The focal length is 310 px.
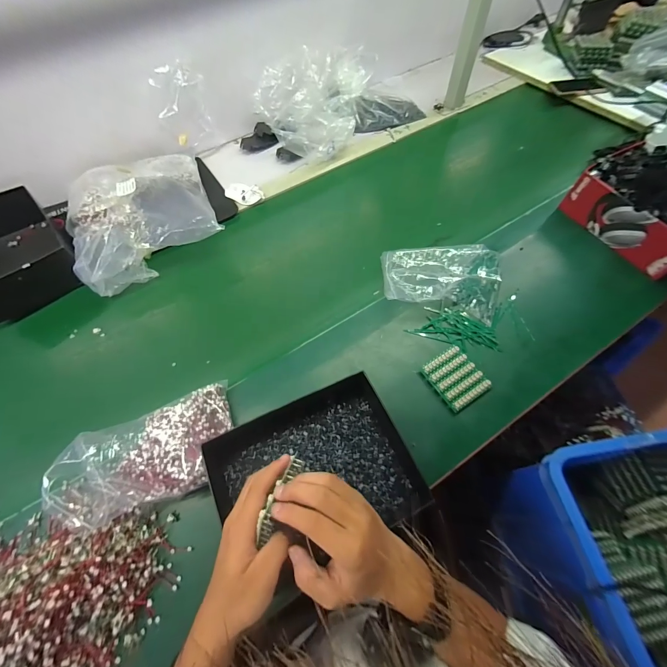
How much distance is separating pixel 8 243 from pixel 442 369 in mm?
953

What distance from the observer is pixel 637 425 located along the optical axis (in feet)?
2.690

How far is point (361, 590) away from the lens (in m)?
0.270

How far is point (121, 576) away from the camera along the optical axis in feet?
1.230

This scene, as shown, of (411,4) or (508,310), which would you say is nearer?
(508,310)

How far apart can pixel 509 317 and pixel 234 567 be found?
545 millimetres

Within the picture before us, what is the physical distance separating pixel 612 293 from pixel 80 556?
961 mm

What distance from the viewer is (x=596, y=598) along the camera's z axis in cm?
43.5

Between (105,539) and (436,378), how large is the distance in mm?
510

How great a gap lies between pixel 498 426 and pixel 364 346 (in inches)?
9.52

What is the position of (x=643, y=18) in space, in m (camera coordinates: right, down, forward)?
(0.860, -0.873, 0.852)

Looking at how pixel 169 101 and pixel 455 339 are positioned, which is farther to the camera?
pixel 169 101

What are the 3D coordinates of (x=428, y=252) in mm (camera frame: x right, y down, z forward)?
(192, -164, 619)

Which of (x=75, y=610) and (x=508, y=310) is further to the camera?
(x=508, y=310)

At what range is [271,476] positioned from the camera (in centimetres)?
31.0

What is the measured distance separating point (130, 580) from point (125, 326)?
1.376 ft

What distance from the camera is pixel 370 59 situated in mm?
819

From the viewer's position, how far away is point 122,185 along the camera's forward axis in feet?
2.183

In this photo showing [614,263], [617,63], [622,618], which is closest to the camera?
[622,618]

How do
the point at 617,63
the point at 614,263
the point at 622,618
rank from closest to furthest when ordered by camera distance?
the point at 622,618
the point at 614,263
the point at 617,63

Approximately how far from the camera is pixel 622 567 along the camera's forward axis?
50.2cm

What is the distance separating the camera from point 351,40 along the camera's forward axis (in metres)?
0.890

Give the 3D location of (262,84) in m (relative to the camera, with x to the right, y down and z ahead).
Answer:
(-0.182, -0.641, 0.792)
